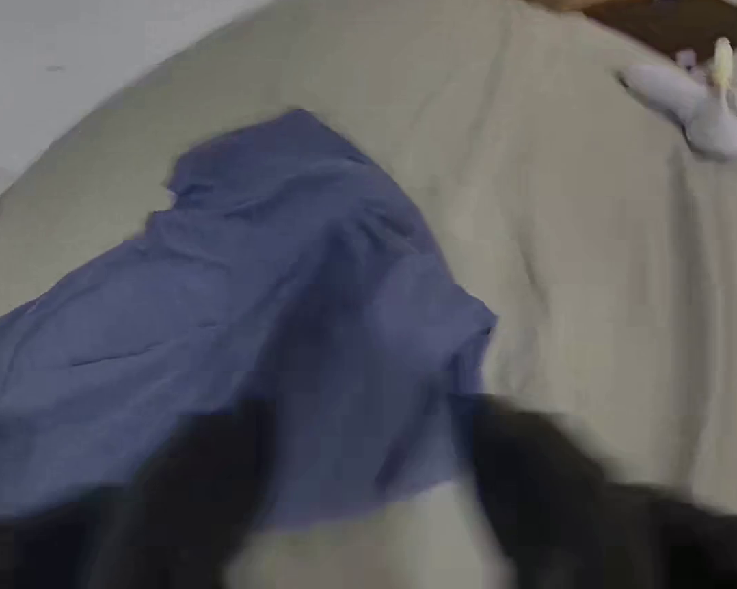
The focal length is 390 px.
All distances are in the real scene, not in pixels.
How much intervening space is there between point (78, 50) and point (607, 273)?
1.119m

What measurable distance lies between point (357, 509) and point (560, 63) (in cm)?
39.7

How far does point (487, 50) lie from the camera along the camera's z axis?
0.337 m

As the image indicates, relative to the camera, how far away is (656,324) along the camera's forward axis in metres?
0.176

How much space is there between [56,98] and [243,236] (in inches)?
37.66

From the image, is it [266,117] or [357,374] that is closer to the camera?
[357,374]

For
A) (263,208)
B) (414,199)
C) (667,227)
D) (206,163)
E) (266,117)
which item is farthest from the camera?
(266,117)

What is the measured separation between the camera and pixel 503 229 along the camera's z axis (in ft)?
0.768

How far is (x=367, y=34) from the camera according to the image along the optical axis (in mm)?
435

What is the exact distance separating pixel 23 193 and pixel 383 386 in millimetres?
1021

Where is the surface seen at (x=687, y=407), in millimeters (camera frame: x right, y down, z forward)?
(162, 64, 151)

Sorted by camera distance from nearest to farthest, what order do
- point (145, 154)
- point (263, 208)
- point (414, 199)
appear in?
point (414, 199), point (263, 208), point (145, 154)

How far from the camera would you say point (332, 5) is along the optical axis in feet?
1.787

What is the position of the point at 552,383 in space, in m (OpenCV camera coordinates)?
(0.094, 0.048, 0.183)

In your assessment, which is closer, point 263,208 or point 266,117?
point 263,208

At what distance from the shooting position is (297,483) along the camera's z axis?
0.638 feet

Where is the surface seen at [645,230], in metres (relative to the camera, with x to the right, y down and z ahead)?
(0.173, -0.034, 0.201)

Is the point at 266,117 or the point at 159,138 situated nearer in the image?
the point at 266,117

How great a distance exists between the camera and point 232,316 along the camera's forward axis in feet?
0.853

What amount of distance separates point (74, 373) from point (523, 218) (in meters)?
0.395

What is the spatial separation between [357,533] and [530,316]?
0.483 feet

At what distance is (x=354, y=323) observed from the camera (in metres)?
0.225

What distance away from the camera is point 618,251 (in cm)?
20.2
